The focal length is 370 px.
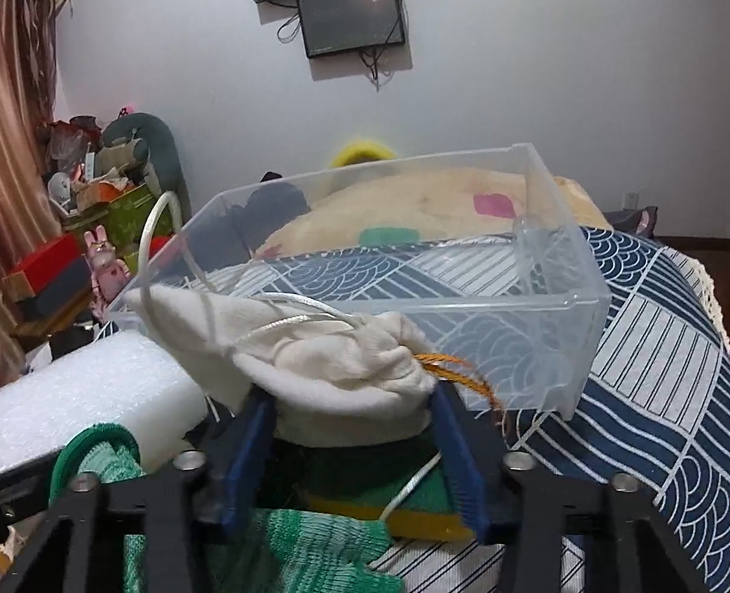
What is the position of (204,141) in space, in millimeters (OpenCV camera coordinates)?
(-753, -739, 1535)

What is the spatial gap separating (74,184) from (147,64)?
675 mm

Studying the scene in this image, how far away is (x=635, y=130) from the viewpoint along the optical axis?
122.1cm

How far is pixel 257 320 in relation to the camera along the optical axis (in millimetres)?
112

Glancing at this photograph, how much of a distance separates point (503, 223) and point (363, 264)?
4.38 inches

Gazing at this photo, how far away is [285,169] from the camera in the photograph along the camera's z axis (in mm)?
1591

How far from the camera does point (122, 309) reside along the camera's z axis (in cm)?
19.2

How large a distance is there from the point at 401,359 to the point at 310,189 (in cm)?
20.5

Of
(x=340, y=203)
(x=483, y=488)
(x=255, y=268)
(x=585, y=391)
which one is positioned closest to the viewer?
(x=483, y=488)

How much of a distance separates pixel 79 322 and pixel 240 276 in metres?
0.91

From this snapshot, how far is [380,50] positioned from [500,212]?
135.0 centimetres

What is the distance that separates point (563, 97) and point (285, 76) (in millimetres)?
1166

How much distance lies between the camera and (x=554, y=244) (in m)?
0.17

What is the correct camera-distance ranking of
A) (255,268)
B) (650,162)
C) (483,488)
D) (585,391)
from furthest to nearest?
1. (650,162)
2. (255,268)
3. (585,391)
4. (483,488)

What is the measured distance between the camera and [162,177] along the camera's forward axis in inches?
57.55

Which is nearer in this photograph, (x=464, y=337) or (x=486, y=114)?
(x=464, y=337)

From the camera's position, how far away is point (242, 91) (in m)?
1.39

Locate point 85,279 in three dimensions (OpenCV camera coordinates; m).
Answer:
(-0.928, -0.058, 0.982)

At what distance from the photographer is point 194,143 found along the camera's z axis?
1.54 metres

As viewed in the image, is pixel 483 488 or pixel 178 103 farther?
pixel 178 103

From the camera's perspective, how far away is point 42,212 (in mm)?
1234

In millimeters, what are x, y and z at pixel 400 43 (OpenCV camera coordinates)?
(143, -966, 1179)
